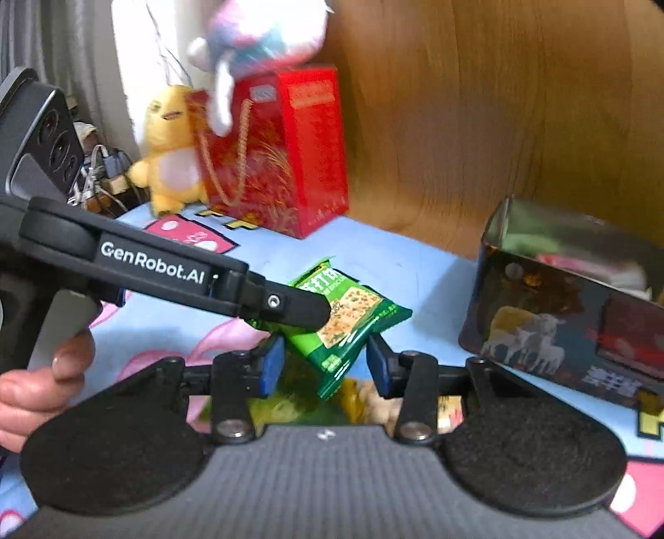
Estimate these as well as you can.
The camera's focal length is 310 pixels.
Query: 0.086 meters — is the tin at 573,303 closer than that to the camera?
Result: Nope.
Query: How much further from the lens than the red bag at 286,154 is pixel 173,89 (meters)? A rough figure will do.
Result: 0.08 meters, approximately.
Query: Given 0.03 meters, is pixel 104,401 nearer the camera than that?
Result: Nope.
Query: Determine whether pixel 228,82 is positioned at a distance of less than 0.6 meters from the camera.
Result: Yep.
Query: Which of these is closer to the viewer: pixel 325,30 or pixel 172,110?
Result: Pixel 325,30 is nearer the lens.
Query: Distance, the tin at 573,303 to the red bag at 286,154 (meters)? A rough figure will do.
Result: It comes to 0.29 meters.
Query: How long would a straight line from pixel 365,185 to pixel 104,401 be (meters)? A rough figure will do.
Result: Just about 0.39 meters.
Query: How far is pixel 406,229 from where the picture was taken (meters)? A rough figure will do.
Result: Close to 0.36 meters.
